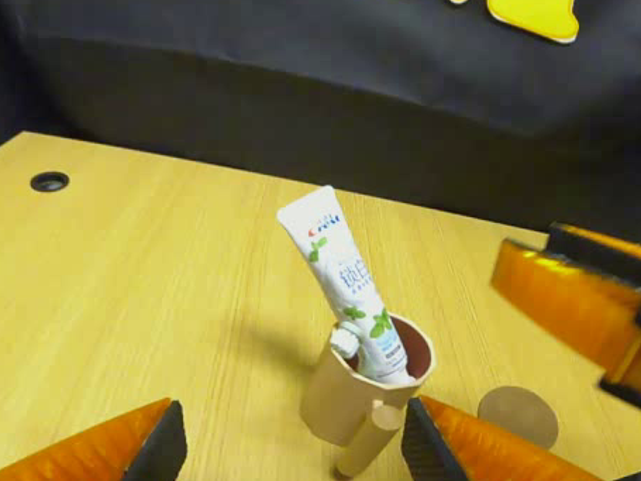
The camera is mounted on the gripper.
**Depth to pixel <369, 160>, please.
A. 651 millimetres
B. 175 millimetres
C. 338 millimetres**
A

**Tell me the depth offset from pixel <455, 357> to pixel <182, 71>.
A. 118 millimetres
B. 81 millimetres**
A

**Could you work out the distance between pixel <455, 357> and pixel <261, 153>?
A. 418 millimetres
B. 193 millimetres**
A

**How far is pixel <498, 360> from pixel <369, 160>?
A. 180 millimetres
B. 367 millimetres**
B

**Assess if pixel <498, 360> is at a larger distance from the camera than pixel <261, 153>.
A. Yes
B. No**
B

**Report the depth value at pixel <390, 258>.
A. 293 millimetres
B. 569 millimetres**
B

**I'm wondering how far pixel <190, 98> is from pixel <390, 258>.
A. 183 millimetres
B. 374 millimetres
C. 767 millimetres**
B

